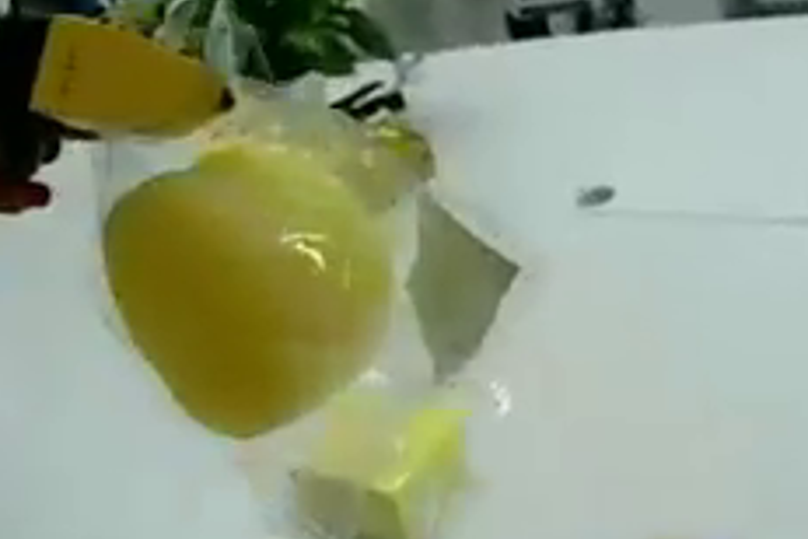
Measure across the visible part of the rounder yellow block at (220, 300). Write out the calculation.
True size ≈ 6.8 cm
Edges: (134, 344), (375, 223)
Apparent size = √((375 − 134)² + (344 − 223)²) = 270 px
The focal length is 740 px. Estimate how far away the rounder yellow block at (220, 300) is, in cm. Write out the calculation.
Distance = focal length × true size ÷ apparent size = 740 × 6.8 ÷ 270 = 18.6 cm
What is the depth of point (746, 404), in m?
0.35
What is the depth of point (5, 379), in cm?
72.8
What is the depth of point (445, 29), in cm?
474.2
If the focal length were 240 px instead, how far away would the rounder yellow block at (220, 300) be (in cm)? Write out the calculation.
Distance = focal length × true size ÷ apparent size = 240 × 6.8 ÷ 270 = 6.0 cm
